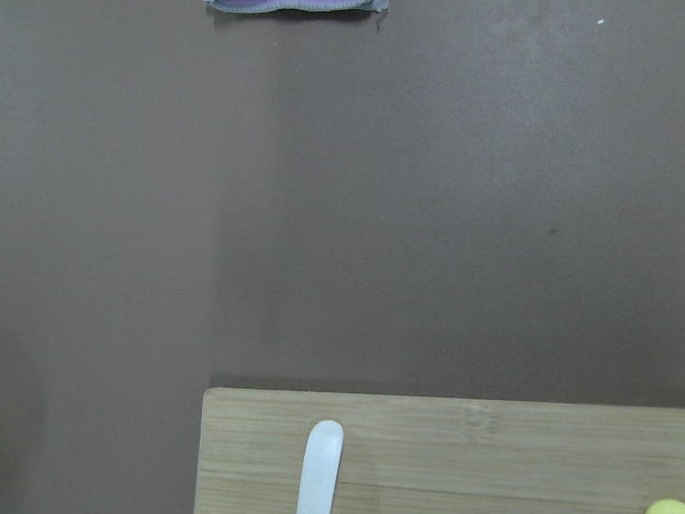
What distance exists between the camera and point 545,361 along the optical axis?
26.7cm

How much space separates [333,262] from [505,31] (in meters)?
0.166

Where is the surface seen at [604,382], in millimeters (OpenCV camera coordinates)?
(129, 62, 260)

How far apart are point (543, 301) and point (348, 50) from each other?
7.28 inches

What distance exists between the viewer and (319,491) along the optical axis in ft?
0.820

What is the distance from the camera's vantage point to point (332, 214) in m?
0.304

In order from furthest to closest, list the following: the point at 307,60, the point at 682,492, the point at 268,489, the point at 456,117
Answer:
the point at 307,60 → the point at 456,117 → the point at 268,489 → the point at 682,492

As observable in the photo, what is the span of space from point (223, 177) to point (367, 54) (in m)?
0.114

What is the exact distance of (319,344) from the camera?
0.292 metres

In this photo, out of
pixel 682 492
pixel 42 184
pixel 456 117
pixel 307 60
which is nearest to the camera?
pixel 682 492

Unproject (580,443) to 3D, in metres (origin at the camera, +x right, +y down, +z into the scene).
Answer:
(0.109, 0.086, 0.243)

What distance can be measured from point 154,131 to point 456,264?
20.7 centimetres

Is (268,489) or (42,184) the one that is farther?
(42,184)

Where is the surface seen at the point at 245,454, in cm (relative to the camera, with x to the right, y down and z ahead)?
(-5.0, 10.2, 27.5)

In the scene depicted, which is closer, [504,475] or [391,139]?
[504,475]

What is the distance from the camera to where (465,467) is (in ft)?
0.825

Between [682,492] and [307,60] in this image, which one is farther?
[307,60]

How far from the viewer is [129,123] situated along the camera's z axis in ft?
1.120

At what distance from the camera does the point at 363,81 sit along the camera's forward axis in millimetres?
314

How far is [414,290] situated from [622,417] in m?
0.114

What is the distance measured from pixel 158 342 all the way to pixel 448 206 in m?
0.185

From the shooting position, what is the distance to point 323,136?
0.313 metres

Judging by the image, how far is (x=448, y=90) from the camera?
302 millimetres
